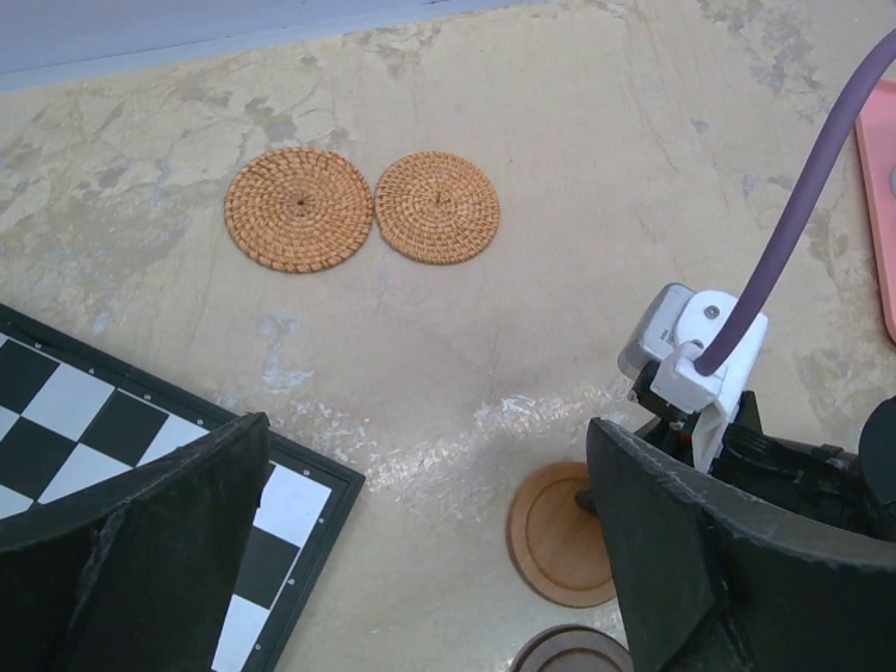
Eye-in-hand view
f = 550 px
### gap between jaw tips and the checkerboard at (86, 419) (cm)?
The gap is 26.7 centimeters.

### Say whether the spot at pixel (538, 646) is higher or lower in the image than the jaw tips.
In the image, the spot at pixel (538, 646) appears lower than the jaw tips.

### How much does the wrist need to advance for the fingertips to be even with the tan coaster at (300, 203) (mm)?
Approximately 264 millimeters.

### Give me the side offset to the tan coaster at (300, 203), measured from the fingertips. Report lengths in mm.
Should be 106 millimeters left.

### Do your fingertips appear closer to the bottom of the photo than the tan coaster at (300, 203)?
Yes.

